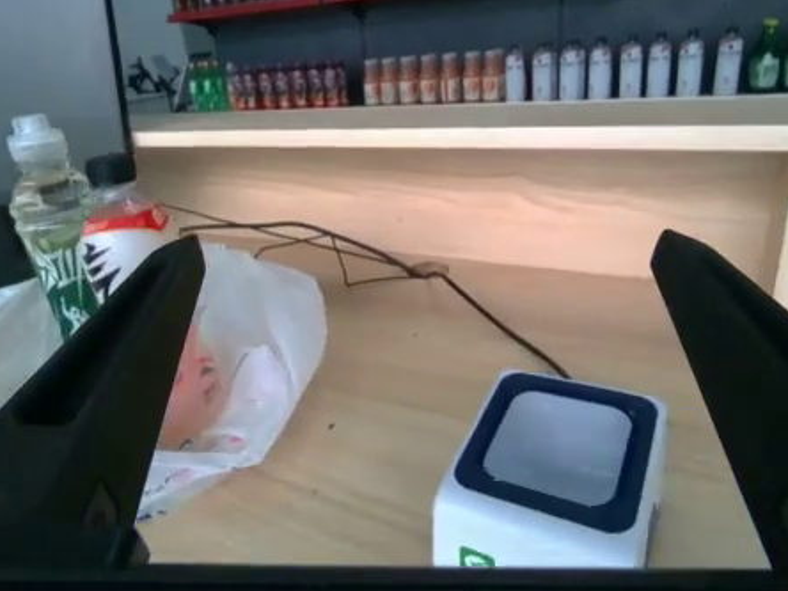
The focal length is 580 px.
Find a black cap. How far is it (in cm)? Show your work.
Pixel: (110, 169)
Edges: (88, 173), (133, 166)
Span in the image = √((133 − 88)² + (173 − 166)²) = 46 px
Real span ≈ 2.8 cm
Distance from the camera = focal length × real span / span in the image = 580 × 2.8 / 46 = 35.3 cm
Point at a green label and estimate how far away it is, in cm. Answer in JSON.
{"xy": [70, 295], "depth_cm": 48.0}
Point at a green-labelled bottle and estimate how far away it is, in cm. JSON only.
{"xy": [765, 63], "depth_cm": 159.1}
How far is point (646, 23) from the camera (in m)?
1.827
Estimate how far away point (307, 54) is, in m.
2.352
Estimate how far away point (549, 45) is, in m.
1.860
